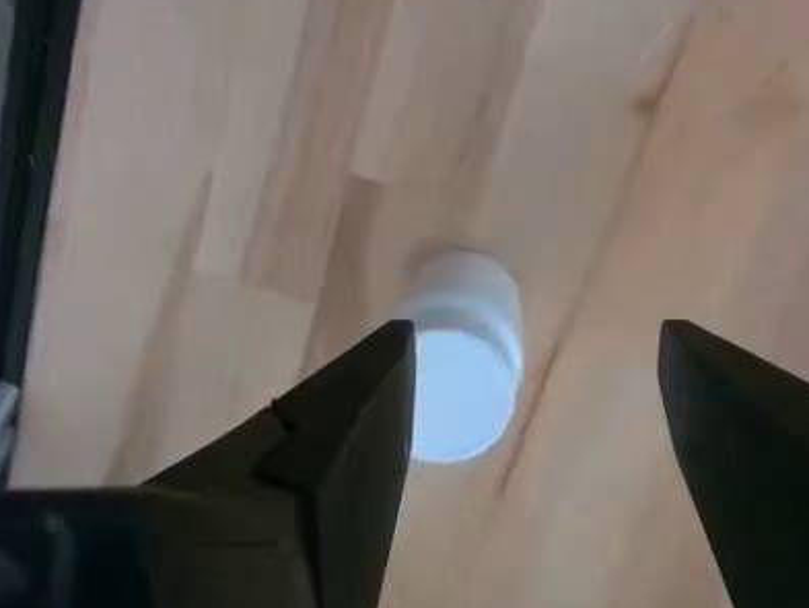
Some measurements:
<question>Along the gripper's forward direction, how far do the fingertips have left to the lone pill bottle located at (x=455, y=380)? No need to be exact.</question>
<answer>Roughly 4 cm.</answer>
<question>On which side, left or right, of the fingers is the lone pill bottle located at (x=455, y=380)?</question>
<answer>Left.</answer>
